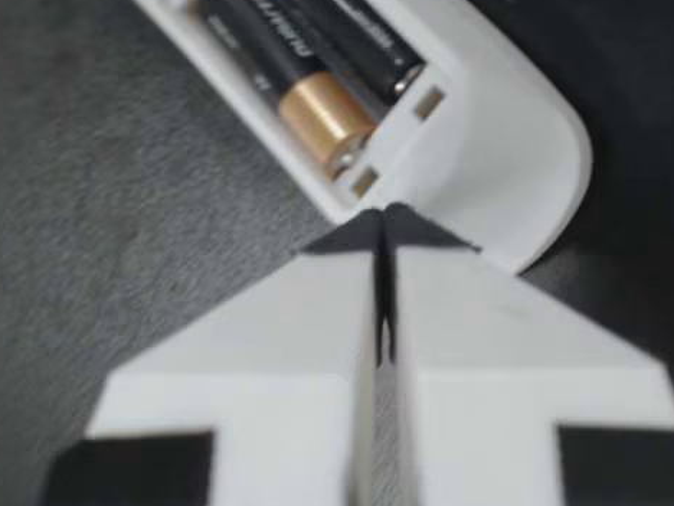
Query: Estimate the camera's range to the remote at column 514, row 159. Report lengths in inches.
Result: 6.4 in
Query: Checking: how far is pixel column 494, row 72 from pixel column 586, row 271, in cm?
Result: 4.4 cm
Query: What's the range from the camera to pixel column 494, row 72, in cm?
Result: 15.8 cm
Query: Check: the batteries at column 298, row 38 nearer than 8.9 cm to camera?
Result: no
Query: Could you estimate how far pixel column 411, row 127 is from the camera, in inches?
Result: 6.5 in
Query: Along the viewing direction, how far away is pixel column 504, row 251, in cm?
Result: 17.1 cm
